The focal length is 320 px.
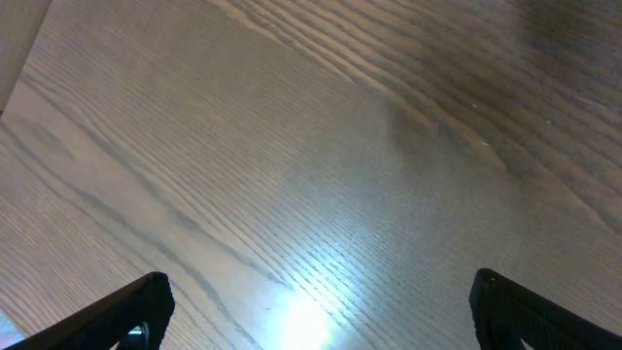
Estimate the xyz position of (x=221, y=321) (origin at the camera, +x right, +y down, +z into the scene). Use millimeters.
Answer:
(-90, 141, 304)

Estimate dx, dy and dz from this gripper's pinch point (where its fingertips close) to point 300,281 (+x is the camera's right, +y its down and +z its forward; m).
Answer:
(-0.011, 0.060, 0.186)

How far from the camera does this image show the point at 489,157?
240 millimetres

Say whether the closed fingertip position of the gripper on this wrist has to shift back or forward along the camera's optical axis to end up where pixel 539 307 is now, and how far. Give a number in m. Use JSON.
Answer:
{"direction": "back", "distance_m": 0.027}

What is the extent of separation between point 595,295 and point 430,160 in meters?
0.14

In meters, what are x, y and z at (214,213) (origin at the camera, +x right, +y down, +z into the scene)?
(-0.097, 0.037, 0.308)

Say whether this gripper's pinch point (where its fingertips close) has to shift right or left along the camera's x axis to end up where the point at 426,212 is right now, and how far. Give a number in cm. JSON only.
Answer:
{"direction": "right", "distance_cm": 9.1}

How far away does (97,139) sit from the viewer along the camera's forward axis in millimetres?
352

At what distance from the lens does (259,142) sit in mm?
295

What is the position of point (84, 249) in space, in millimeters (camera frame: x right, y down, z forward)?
(-261, 84, 356)

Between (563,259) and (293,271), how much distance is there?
20.9 cm

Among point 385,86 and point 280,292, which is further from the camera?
point 280,292

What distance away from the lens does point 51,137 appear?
14.67 inches

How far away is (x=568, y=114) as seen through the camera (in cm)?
22.5

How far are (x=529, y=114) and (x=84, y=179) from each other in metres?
0.44

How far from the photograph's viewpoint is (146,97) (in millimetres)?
333

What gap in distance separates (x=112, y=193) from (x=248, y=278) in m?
0.18

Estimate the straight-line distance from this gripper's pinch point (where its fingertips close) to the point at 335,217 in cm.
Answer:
17.9

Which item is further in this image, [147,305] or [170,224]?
[170,224]

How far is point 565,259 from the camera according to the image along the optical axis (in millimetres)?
225

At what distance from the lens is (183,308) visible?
1.038 ft

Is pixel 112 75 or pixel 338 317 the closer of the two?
pixel 338 317

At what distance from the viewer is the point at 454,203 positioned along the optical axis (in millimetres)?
246

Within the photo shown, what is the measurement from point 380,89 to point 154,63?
239 millimetres

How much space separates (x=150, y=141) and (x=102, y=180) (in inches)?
3.06

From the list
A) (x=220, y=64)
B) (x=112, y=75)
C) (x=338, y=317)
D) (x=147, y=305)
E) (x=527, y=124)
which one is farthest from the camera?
(x=112, y=75)

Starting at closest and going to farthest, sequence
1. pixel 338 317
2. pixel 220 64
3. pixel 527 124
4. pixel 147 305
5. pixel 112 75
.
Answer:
pixel 147 305, pixel 527 124, pixel 338 317, pixel 220 64, pixel 112 75
